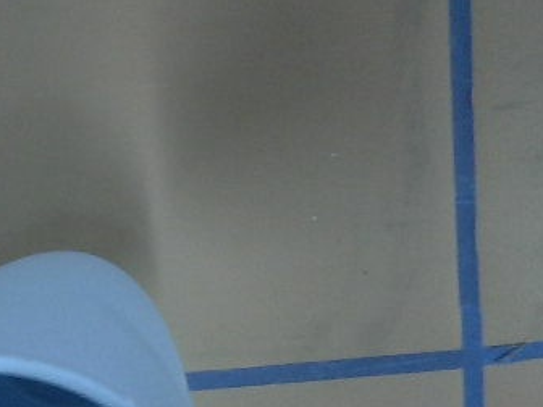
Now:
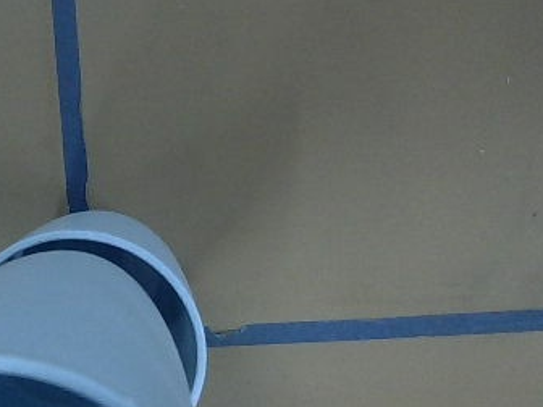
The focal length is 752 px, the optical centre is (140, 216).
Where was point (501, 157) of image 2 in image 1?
[332, 222]
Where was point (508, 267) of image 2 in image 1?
[344, 319]
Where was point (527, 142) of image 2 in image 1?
[354, 209]
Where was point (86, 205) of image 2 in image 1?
out of view
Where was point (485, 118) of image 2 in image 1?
[315, 188]
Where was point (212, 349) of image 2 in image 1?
hidden
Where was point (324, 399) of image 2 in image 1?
out of view
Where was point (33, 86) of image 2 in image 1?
out of view
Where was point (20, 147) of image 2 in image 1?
out of view
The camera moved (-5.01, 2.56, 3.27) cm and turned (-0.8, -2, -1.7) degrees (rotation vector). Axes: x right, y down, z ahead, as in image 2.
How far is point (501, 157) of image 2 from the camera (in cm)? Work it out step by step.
Same point in image 1: (332, 222)
Lens distortion: small
Without the rotation = (332, 222) rotated by (0.8, 2, 1.7) degrees = (360, 218)
Disparity in x = 360 - 501 = -141 px
Pixels from centre = 360 - 140 = 220 px
Depth = (focal length · move right - pixels from centre · move ahead) / disparity = (752 · (-5.01) - 220 · 3.27) / (-141) = (-3767.52 - 719.4) / (-141) = -4486.92 / (-141) = 31.8 cm
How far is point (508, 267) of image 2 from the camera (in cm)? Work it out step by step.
Same point in image 1: (344, 319)
Lens distortion: small
Without the rotation = (344, 319) rotated by (0.8, 2, 1.7) degrees = (369, 316)
Disparity in x = 369 - 508 = -139 px
Pixels from centre = 369 - 140 = 229 px
Depth = (focal length · move right - pixels from centre · move ahead) / disparity = (752 · (-5.01) - 229 · 3.27) / (-139) = (-3767.52 - 748.83) / (-139) = -4516.35 / (-139) = 32.5 cm
